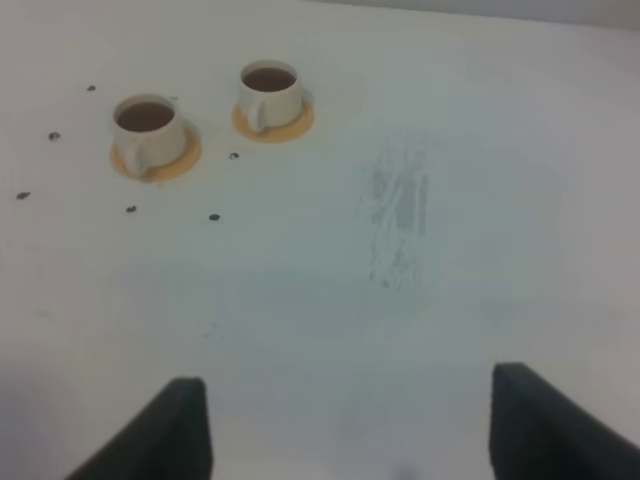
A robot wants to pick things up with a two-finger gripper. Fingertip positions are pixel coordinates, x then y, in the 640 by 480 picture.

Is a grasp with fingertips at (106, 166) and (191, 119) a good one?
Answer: Yes

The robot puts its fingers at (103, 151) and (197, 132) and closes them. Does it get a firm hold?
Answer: Yes

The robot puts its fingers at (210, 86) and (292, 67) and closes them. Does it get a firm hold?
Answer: No

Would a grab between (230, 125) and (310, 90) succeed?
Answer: Yes

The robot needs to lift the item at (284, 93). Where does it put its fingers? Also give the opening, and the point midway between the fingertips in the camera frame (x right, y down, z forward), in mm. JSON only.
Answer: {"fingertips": [[226, 114], [310, 92]], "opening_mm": 82, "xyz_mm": [-44, -127, 547]}

